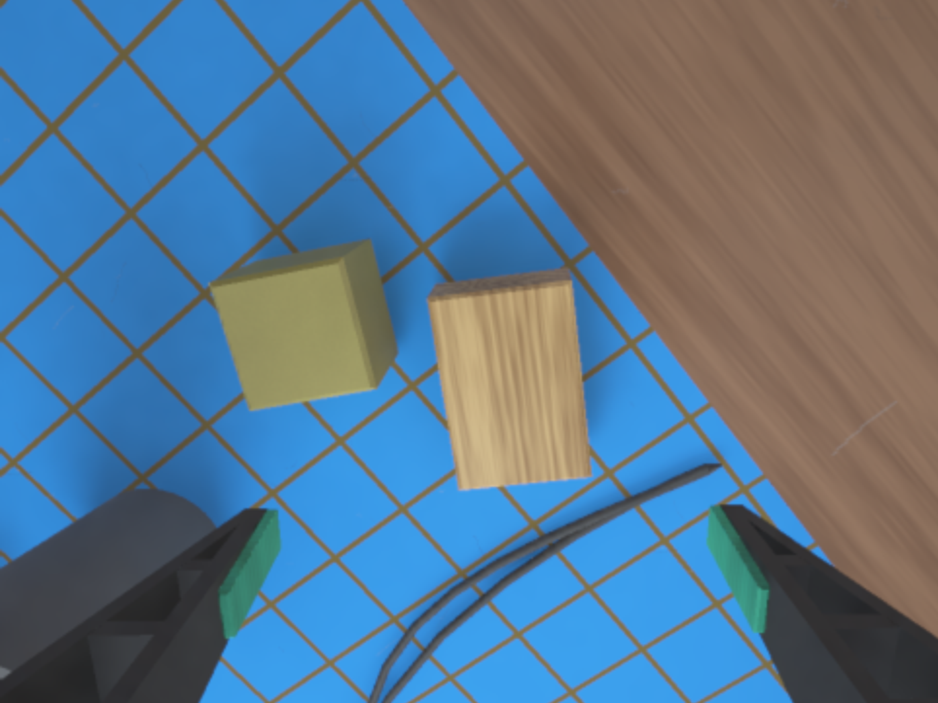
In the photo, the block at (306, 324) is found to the left of the gripper.
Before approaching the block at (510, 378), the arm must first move 0.5 cm right and 1.5 cm up.
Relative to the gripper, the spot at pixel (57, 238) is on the left.
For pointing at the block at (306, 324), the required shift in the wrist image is up.
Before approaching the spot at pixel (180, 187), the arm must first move 9.1 cm left and 6.5 cm up.
